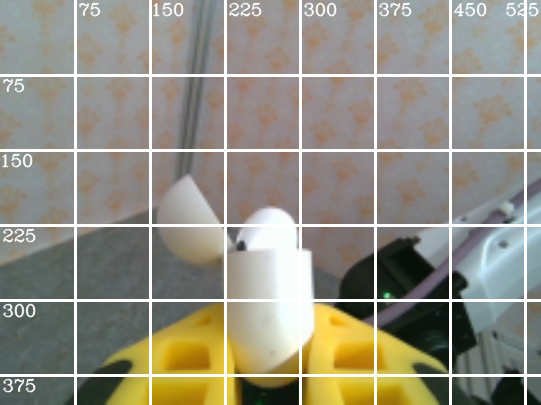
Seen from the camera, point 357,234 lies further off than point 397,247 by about 50 cm.
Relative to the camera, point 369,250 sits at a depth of 74 cm.
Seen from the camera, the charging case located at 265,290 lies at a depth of 7 cm.
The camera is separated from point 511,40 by 54 cm.
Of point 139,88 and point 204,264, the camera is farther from point 139,88.
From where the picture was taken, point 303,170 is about 76 cm away.
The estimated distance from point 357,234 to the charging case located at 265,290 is 71 cm.
